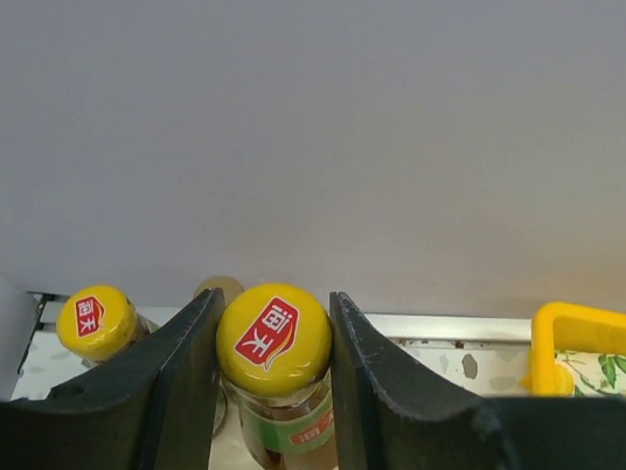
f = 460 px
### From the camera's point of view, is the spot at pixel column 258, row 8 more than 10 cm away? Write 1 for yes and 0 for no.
1

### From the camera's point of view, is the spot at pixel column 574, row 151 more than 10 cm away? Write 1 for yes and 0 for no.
1

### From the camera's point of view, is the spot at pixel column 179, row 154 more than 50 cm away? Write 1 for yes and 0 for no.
0

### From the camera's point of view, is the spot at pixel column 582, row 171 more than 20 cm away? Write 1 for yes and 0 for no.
1

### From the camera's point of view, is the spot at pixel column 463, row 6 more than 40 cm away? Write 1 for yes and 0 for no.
0

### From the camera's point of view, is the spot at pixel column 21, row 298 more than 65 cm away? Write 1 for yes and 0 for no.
0

